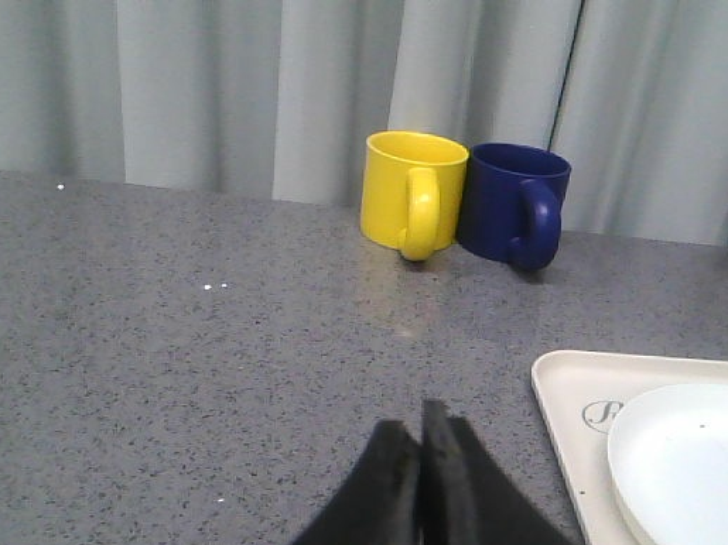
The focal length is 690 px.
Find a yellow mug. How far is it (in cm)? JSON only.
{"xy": [414, 168], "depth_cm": 55.9}
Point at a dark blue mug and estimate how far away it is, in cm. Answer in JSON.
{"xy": [516, 184], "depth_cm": 56.4}
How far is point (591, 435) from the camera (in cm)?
40.3
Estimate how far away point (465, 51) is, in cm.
60.7
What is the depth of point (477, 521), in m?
0.08
